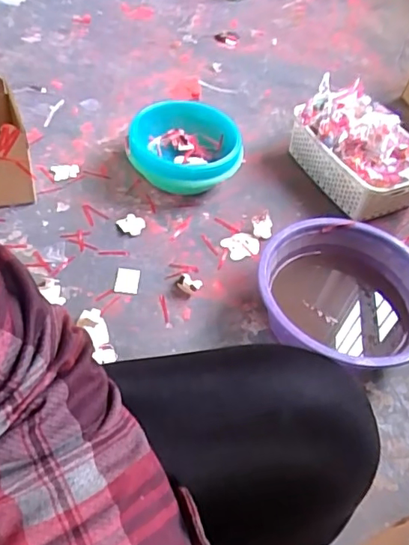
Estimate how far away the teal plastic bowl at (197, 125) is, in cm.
110.7
